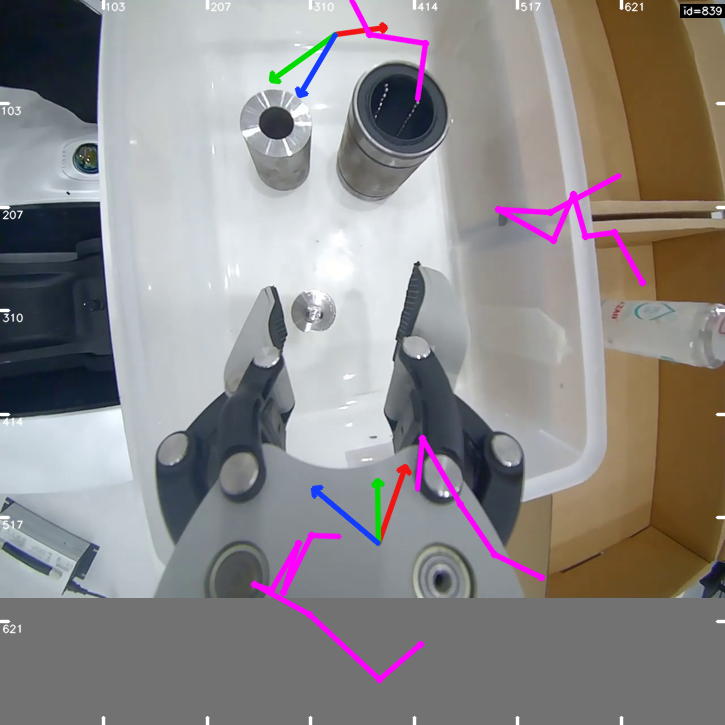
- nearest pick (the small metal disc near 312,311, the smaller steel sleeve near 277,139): The smaller steel sleeve.
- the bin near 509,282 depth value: 16.0 cm.
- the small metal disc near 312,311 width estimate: 3.1 cm.
